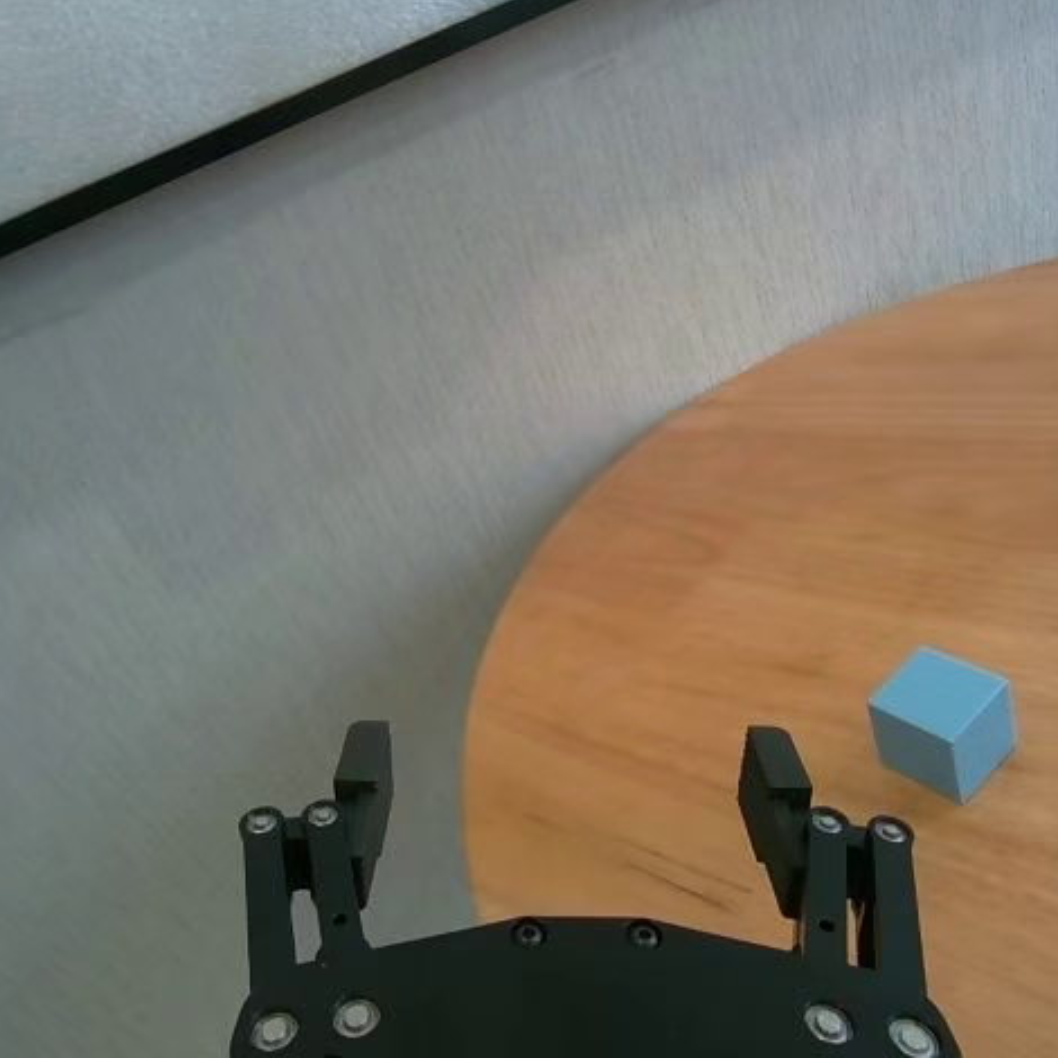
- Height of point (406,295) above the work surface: 139 mm
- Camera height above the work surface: 254 mm
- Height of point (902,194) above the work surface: 59 mm
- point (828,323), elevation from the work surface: 0 mm
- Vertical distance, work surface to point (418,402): 82 mm
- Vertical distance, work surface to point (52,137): 272 mm
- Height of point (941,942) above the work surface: 0 mm
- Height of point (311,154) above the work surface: 222 mm
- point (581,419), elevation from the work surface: 24 mm
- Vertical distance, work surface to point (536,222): 144 mm
